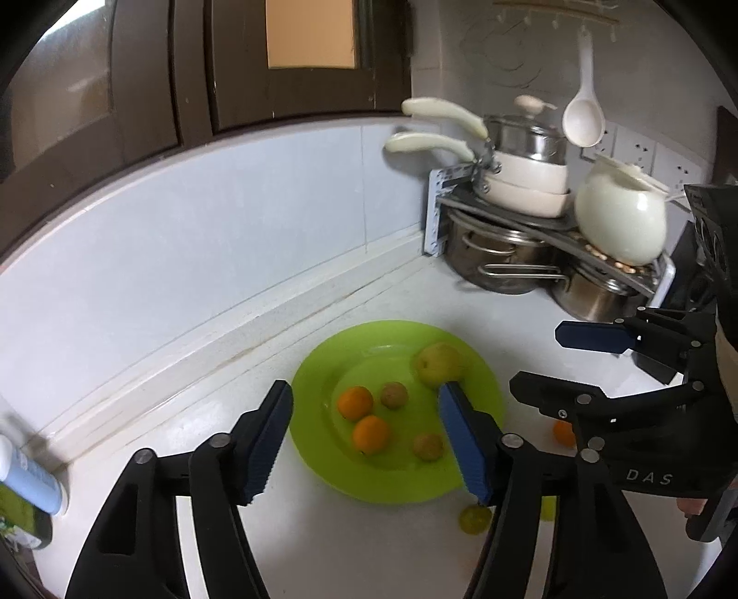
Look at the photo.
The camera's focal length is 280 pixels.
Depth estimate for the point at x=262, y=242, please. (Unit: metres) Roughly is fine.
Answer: 0.31
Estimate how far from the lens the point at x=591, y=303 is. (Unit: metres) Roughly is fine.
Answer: 0.34
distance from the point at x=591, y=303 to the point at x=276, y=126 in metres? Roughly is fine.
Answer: 0.52
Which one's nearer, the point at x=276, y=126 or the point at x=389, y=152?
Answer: point at x=276, y=126
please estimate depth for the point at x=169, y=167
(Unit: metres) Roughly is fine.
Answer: 0.20
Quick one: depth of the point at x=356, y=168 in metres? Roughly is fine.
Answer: 0.35
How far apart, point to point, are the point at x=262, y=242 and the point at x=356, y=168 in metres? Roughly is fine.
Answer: 0.16
